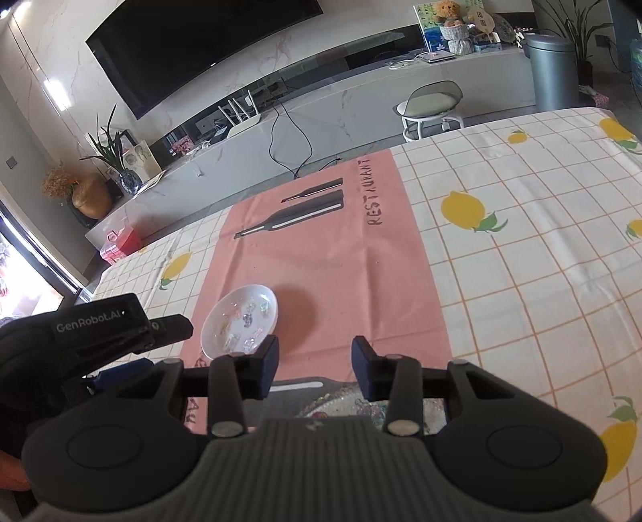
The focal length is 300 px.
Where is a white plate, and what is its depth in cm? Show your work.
Position in the image: (244, 318)
Edges: (208, 357), (270, 289)
Apparent span = √((270 - 208)² + (357 - 289)²) = 92 px
True span ≈ 9.6 cm
Distance from the camera = focal length · true span / apparent span = 300 · 9.6 / 92 = 31.3 cm
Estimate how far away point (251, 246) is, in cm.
40.3
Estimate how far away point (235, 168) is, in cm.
146.6
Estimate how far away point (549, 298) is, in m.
0.185
